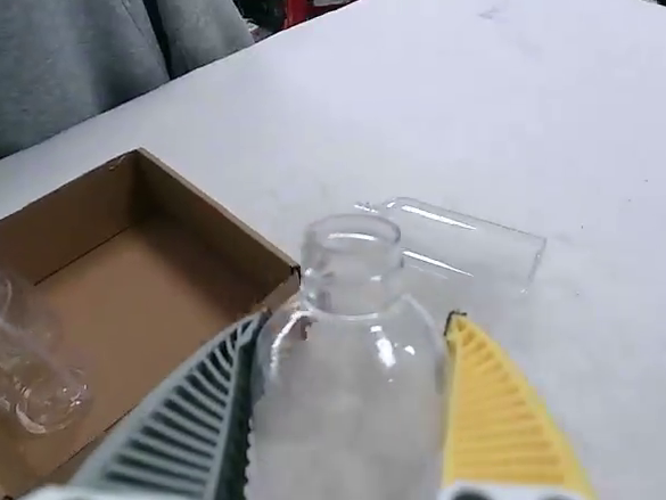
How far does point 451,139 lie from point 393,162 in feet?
0.18

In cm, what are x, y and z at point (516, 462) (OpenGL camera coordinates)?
(3.5, -4.1, -10.0)

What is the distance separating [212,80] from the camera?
0.52 meters

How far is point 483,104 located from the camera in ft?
1.48

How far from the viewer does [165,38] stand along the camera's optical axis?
471 mm

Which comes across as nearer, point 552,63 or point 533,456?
point 533,456

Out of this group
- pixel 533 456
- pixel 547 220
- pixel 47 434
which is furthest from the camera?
pixel 547 220

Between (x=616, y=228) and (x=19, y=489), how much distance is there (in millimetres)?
354

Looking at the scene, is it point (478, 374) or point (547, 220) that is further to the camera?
point (547, 220)

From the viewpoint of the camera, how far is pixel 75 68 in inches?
15.70

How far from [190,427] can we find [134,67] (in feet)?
1.34

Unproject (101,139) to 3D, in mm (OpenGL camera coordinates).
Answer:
(-203, 97, -452)

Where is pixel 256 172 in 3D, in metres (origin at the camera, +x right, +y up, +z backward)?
(-0.060, 0.061, -0.406)

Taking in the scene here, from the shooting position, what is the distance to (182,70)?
1.658 feet

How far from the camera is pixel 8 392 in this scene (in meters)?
0.28

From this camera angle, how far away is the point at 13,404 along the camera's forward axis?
27.4 centimetres

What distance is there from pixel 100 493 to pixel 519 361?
0.23 meters

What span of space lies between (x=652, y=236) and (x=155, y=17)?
424 mm

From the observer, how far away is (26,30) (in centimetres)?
36.1

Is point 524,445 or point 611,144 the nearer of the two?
point 524,445

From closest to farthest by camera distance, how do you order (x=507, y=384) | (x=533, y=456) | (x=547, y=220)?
(x=533, y=456) → (x=507, y=384) → (x=547, y=220)

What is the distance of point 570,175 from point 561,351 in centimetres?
15.6

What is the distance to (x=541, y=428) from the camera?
0.351 ft
